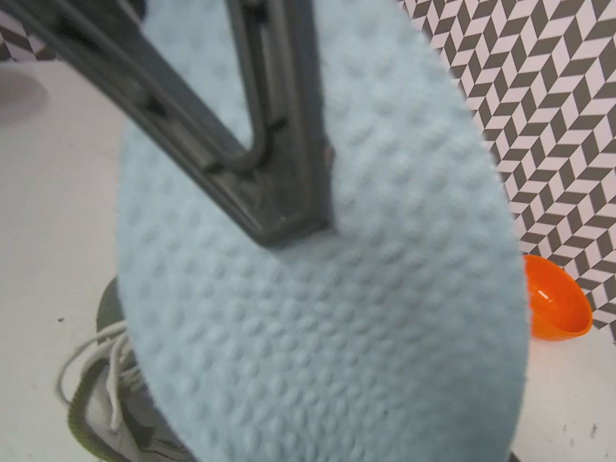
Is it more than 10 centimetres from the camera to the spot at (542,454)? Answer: yes
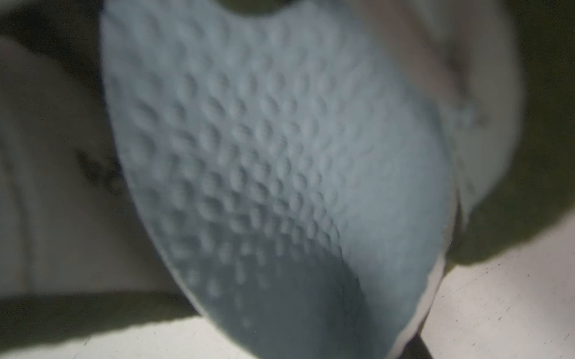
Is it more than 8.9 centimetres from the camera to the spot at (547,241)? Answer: yes
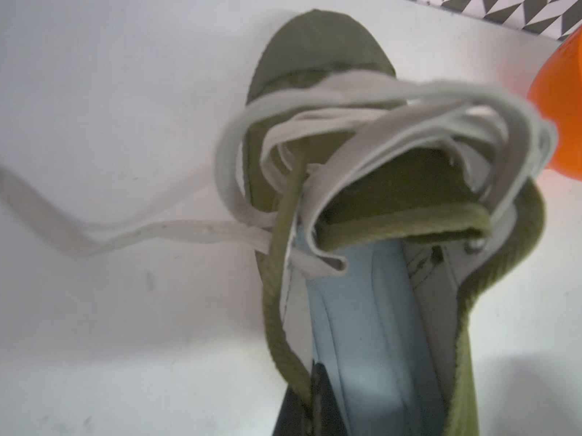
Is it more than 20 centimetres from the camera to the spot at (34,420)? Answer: no
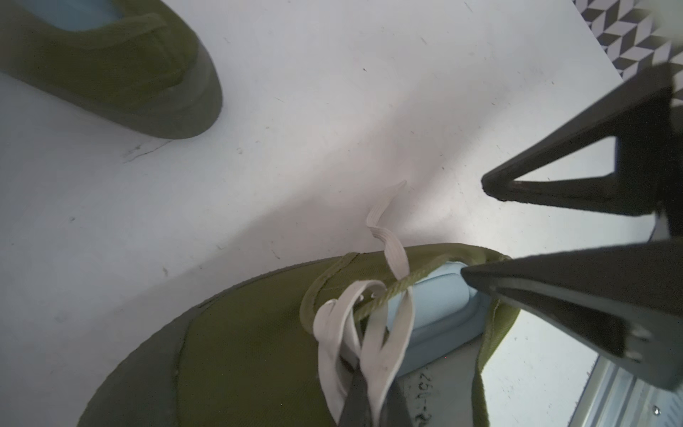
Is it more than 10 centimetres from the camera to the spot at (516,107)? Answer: yes
